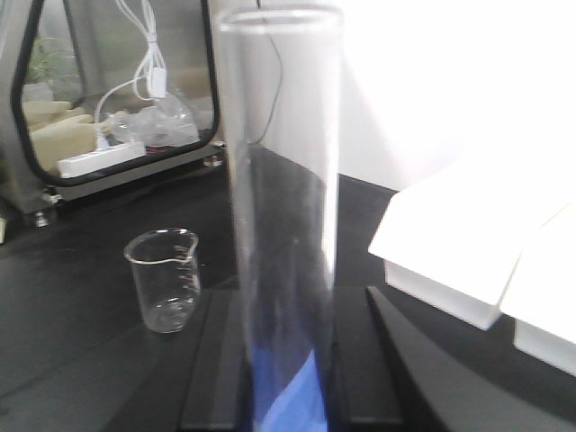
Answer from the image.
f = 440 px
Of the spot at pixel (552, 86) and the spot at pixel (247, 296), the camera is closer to the spot at pixel (247, 296).
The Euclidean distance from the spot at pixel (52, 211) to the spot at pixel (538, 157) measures 0.795 metres.
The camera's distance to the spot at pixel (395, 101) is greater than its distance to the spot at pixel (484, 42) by 0.138 metres.
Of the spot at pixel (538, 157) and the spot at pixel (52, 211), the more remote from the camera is the spot at pixel (52, 211).
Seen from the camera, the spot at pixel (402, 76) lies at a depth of 0.765 metres.
